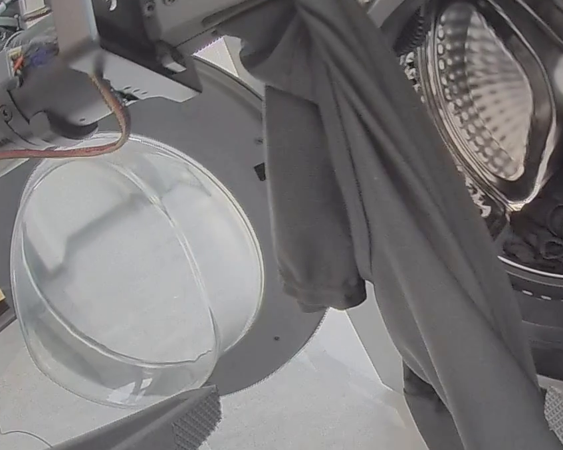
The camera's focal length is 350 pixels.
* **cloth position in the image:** x=401, y=214
